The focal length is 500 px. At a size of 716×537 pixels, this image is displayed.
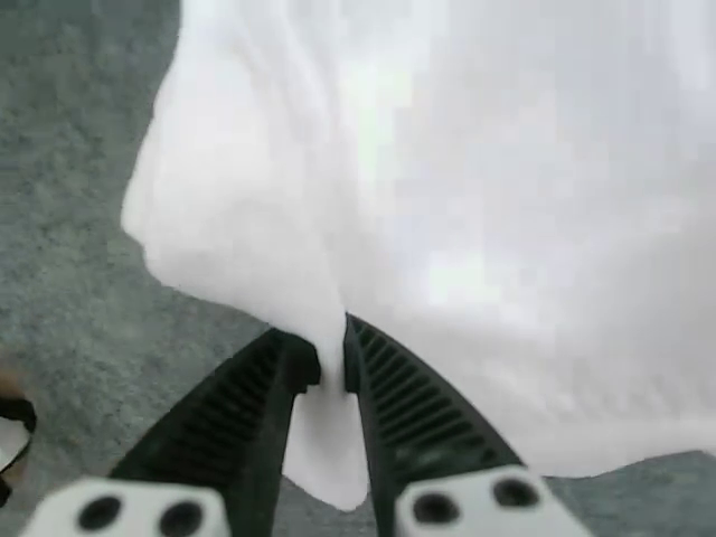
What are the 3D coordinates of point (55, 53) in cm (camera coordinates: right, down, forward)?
(-8.2, -5.7, 13.3)

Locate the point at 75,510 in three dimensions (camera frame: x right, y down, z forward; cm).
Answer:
(-4.1, 3.4, 7.1)

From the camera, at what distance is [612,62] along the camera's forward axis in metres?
0.116

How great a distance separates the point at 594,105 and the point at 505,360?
79 mm

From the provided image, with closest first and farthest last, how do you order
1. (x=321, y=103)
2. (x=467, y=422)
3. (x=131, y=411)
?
(x=467, y=422)
(x=321, y=103)
(x=131, y=411)

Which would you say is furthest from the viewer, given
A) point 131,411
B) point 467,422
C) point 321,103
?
point 131,411

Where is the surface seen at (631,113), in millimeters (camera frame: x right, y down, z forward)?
(63, -37, 121)

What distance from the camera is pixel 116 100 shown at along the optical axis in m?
0.137

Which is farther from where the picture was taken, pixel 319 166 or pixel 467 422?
pixel 319 166

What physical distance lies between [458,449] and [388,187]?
0.076 metres

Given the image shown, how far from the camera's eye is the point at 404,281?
151 mm

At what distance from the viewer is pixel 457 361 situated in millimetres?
162

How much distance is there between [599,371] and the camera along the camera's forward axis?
15.9 cm

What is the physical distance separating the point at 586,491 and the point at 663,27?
15.5 centimetres

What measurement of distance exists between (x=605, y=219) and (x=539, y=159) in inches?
0.98

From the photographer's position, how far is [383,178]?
0.139 metres

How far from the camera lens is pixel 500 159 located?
13.3 cm

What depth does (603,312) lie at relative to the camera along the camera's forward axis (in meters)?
0.149

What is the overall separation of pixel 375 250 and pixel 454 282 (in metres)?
0.026

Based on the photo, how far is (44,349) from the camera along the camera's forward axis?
0.187 meters

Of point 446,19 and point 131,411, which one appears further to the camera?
point 131,411
